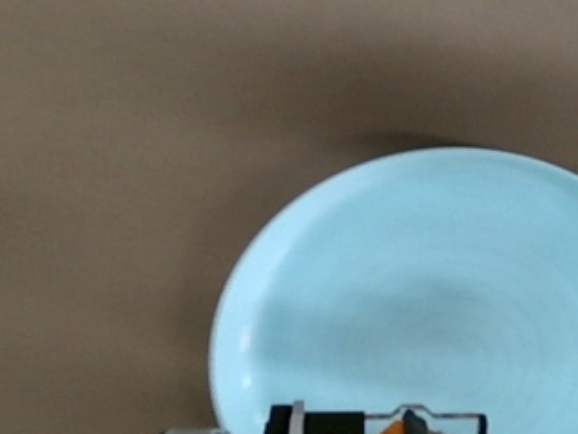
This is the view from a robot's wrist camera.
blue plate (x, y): x=488, y=290
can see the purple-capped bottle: no
